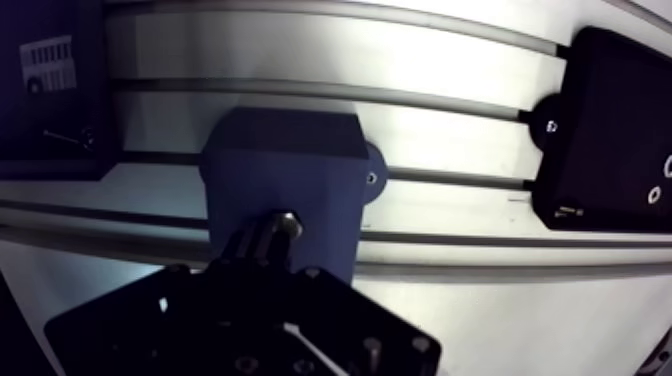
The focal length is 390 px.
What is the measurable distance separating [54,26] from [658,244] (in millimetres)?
556

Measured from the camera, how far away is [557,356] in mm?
340

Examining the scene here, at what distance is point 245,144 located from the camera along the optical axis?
16.8 centimetres

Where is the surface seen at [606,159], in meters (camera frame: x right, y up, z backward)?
(0.211, 0.030, -0.238)

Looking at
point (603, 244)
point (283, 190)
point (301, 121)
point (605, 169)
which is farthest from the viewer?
point (603, 244)

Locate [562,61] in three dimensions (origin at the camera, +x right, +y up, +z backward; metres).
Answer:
(0.153, 0.091, -0.209)

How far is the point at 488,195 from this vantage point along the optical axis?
0.256 m

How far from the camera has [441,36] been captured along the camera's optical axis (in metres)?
0.204

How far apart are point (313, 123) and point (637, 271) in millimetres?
355

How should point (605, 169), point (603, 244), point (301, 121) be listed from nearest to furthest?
point (301, 121) → point (605, 169) → point (603, 244)

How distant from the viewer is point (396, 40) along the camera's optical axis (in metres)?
0.206

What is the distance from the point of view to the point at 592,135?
0.229 meters

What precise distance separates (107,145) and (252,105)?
0.098 meters

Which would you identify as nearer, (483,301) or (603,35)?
(603,35)

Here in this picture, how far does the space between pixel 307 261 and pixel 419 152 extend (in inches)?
4.10

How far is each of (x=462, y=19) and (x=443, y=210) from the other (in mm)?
129

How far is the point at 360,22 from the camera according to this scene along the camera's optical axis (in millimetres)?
200

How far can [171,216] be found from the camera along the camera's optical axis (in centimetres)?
26.1

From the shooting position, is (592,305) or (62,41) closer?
(62,41)

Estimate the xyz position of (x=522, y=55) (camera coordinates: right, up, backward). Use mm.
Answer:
(120, 90, -208)

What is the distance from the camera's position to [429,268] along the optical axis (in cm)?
28.4

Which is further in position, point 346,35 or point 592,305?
point 592,305

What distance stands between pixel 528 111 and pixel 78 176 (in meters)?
0.303
